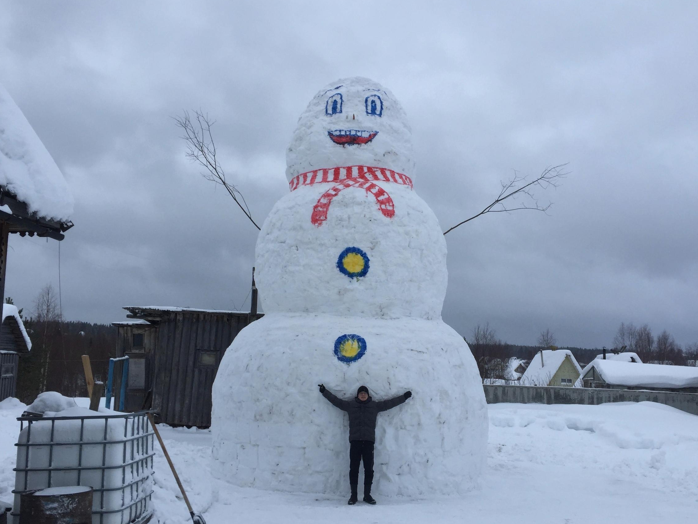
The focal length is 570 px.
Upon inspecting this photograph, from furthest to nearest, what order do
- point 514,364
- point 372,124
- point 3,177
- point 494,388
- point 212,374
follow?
1. point 514,364
2. point 494,388
3. point 212,374
4. point 372,124
5. point 3,177

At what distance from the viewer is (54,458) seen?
15.2 ft

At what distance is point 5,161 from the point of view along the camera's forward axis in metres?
4.41

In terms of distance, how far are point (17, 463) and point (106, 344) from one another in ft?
133

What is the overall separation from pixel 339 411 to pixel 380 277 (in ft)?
6.10

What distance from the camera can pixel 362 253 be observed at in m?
7.73

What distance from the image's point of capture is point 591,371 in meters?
27.6

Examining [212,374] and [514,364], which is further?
[514,364]

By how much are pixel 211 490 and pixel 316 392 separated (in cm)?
169

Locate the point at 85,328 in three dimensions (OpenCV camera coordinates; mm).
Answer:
(-27445, 6982, 59629)

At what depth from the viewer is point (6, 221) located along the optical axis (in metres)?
4.61

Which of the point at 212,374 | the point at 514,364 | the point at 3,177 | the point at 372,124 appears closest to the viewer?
the point at 3,177

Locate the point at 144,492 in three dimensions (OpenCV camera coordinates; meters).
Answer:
(-1.89, 2.13, 5.23)

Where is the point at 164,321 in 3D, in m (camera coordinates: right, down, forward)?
(-4.28, 1.39, 13.20)

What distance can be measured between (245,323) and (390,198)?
6.55 m

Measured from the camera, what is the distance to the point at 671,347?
61.1 m

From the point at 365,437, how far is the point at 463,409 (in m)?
1.49

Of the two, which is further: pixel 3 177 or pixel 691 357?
pixel 691 357

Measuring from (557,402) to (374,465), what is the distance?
1232cm

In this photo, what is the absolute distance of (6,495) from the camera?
20.5ft

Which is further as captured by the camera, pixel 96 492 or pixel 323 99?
pixel 323 99

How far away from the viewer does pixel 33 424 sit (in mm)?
4720

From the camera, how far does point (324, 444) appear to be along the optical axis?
7083mm
